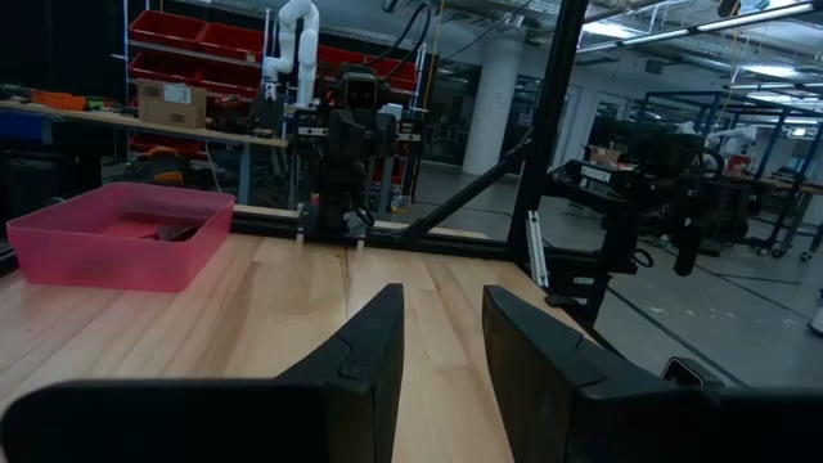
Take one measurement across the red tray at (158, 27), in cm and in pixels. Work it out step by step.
Physical span ≈ 54.4 cm
Opposite edges: (132, 22), (198, 36)
Span in pixels = sqrt((198 - 132)^2 + (36 - 22)^2) = 67 px
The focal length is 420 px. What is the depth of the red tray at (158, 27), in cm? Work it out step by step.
Distance = focal length * physical span / span in pixels = 420 * 54.4 / 67 = 341.0 cm
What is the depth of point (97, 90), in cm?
367.9
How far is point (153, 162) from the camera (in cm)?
238.4
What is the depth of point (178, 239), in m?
0.619
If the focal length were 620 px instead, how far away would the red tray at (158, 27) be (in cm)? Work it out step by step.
Distance = focal length * physical span / span in pixels = 620 * 54.4 / 67 = 503.4 cm
